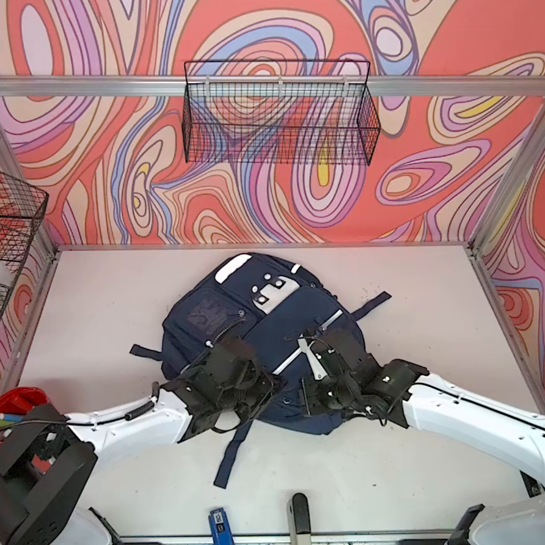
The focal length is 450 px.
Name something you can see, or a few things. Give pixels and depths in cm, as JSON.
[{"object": "blue stapler", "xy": [222, 536], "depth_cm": 74.0}, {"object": "black beige stapler", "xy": [299, 505], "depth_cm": 76.2}]
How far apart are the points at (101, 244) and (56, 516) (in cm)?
92.2
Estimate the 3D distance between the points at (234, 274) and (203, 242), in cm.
25.5
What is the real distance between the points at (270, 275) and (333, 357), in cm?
41.8
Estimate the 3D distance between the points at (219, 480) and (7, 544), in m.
0.47
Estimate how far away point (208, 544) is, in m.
0.78
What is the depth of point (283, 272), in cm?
106.9
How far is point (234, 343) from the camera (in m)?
0.70
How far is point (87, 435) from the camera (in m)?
0.47
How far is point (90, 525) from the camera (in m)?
0.58
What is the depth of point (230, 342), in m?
0.70
